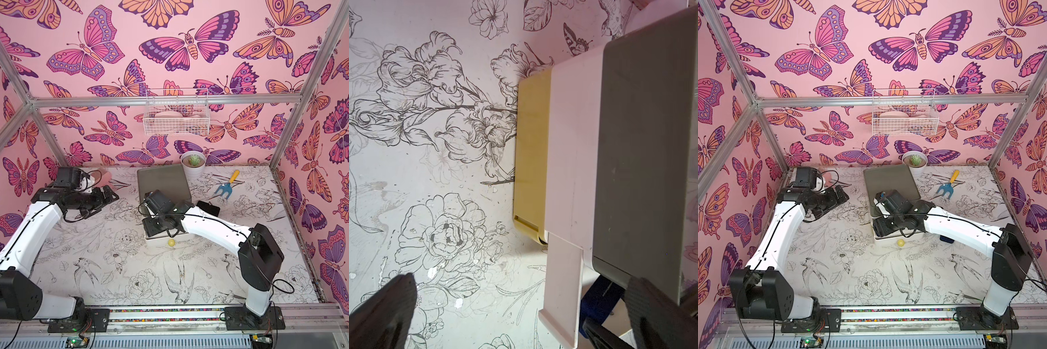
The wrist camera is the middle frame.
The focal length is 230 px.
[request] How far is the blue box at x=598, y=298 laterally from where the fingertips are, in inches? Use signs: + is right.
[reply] 3.1
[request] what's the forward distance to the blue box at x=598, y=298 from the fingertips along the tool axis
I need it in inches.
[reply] 3.4
